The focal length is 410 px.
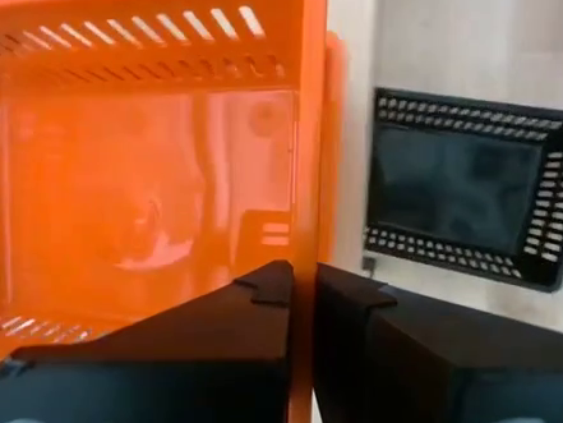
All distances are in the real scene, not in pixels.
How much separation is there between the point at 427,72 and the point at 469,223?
0.123 m

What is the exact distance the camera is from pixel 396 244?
326 mm

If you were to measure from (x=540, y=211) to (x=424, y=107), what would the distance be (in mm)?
115

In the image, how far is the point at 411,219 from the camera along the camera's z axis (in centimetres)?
34.2

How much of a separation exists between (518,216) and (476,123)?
8.0 centimetres

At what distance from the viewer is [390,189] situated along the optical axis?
345 mm

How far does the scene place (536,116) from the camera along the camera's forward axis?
27.4 cm

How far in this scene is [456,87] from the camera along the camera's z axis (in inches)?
12.91

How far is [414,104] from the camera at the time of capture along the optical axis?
0.972 ft

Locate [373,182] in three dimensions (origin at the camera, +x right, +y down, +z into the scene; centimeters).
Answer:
(7.6, -2.4, 34.8)

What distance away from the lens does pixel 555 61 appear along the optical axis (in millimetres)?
312

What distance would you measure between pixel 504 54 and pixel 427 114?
0.258 ft

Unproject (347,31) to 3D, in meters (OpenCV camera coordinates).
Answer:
(0.034, -0.092, 0.213)

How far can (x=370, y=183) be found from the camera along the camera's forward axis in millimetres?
349
